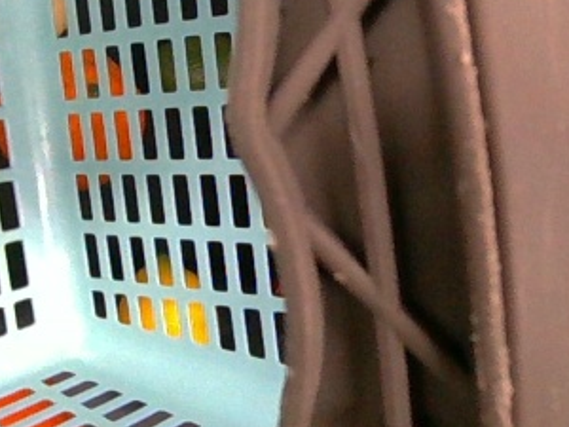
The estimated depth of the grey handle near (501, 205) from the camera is 6.6cm.
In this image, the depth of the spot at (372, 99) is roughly 7.3cm.
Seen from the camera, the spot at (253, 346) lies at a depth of 30.1cm.
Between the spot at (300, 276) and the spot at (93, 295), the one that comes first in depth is the spot at (300, 276).
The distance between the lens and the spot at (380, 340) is 7.4cm.
